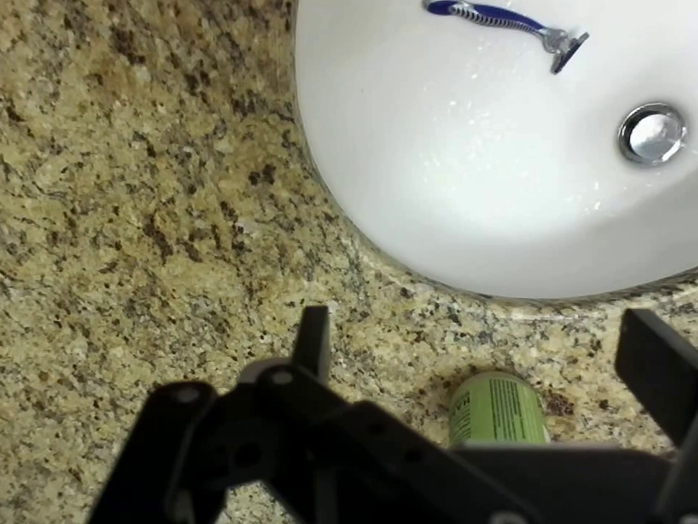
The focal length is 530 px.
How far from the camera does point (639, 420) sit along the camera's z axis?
1.238ft

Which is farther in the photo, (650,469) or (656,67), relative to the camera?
(656,67)

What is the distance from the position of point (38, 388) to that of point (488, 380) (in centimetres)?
39.0

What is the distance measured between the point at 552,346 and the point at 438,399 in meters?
0.096

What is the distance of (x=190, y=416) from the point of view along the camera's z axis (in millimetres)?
102

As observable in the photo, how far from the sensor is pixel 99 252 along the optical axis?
0.417 meters

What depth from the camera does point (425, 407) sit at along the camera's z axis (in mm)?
412

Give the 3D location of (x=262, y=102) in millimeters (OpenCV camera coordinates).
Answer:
(-55, -103, 349)

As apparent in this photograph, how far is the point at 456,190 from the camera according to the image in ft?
1.521

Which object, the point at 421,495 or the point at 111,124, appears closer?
the point at 421,495

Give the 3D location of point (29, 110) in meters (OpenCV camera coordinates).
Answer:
(-0.220, -0.104, 0.383)

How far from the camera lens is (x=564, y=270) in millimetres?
421

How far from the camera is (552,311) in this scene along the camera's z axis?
363 millimetres

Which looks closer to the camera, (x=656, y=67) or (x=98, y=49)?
(x=98, y=49)

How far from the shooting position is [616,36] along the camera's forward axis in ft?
1.357

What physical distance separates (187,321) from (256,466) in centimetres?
32.8

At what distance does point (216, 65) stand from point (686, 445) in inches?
13.13
